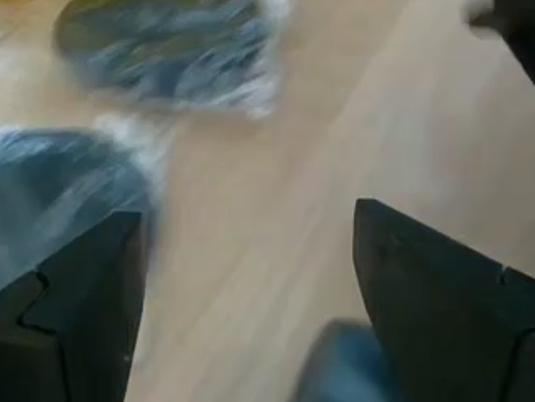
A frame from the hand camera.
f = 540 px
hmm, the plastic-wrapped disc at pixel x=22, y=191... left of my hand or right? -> left
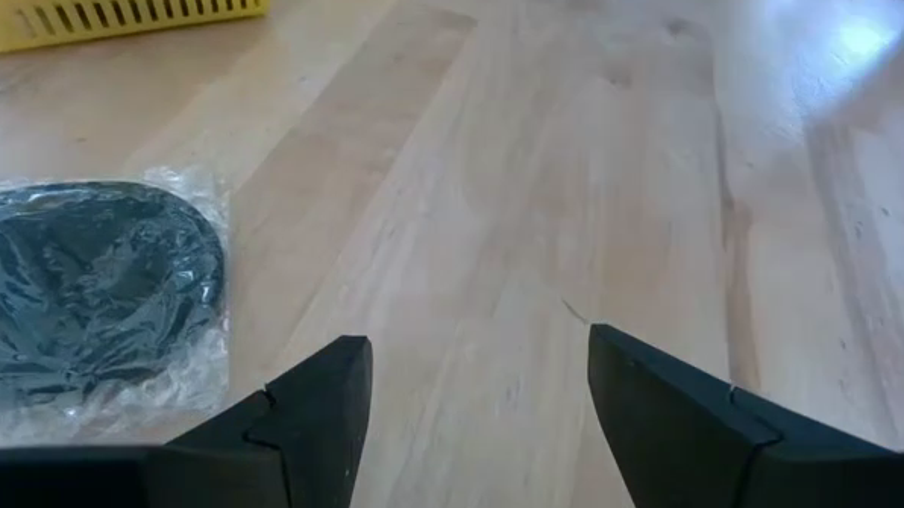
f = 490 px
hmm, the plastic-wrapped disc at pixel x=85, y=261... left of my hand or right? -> left
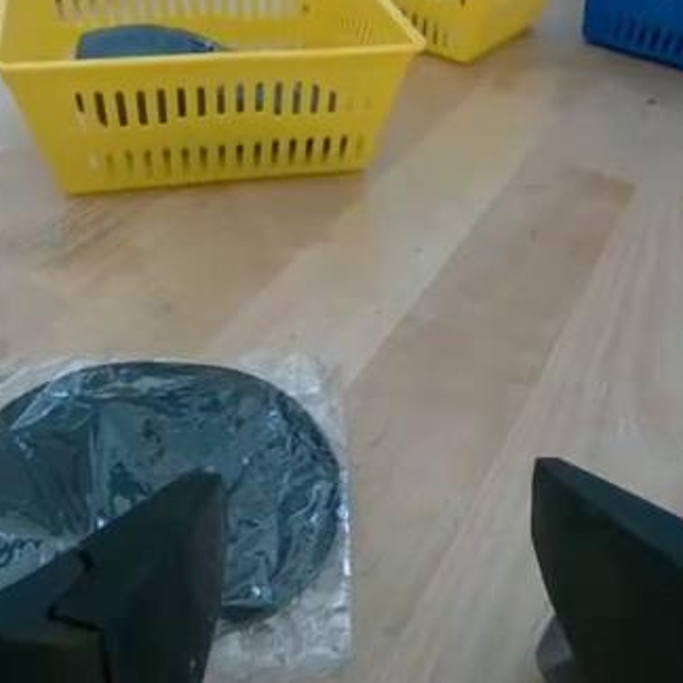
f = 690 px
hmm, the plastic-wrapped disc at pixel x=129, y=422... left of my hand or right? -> left
